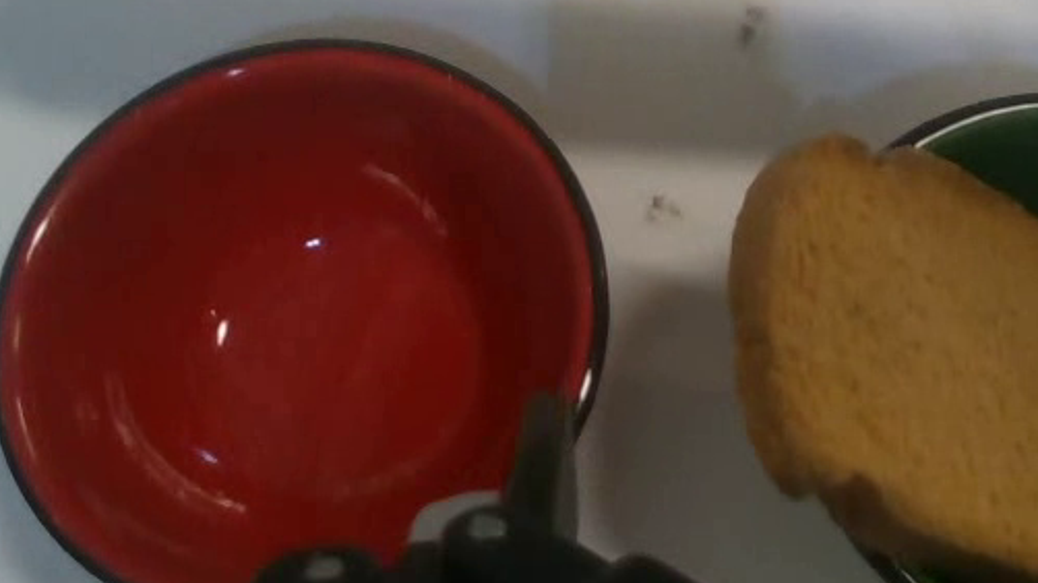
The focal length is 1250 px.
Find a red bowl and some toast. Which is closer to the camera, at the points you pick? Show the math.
Red bowl: pixel (294, 321), depth: about 37.3 cm
Toast: pixel (925, 362), depth: about 29.6 cm
Compare the depths: 29.6 < 37.3
Answer: toast
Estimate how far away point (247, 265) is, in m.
0.374
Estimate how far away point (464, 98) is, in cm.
33.9
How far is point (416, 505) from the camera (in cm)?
35.0
